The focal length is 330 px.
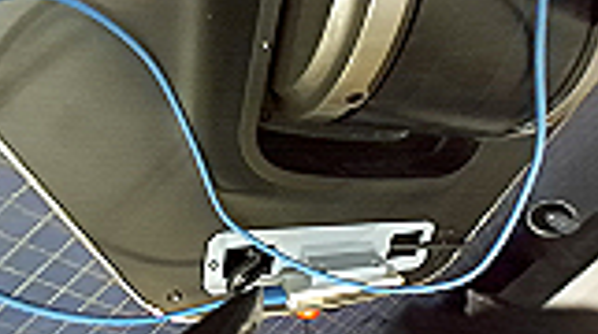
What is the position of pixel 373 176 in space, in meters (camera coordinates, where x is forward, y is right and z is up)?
(0.252, 0.056, -0.007)

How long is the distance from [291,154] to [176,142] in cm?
8.1

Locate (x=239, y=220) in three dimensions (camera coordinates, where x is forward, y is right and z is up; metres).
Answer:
(0.236, -0.042, -0.038)

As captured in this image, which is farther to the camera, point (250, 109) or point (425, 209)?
point (425, 209)

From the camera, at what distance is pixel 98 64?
176mm

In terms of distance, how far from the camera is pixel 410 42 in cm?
13.8

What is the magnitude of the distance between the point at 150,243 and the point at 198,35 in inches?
5.33

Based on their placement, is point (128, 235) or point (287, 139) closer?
point (128, 235)

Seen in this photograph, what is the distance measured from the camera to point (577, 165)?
108.3cm

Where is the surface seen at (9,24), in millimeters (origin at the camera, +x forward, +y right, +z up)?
(156, -135, 67)

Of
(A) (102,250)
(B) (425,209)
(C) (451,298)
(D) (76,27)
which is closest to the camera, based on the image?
(D) (76,27)

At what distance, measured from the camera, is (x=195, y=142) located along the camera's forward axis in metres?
0.197

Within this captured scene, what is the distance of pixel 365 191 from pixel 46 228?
52.0 centimetres

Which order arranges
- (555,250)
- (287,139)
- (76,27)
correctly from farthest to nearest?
(555,250)
(287,139)
(76,27)

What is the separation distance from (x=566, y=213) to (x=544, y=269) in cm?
25.3

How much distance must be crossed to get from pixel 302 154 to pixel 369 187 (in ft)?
0.183

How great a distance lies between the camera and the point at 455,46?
0.147 m

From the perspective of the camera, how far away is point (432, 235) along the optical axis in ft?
1.103

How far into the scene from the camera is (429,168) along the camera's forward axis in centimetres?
28.4

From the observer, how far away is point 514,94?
0.180m

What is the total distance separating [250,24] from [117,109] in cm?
8.8

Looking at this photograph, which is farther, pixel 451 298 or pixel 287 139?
pixel 451 298

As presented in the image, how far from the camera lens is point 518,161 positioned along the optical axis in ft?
1.142
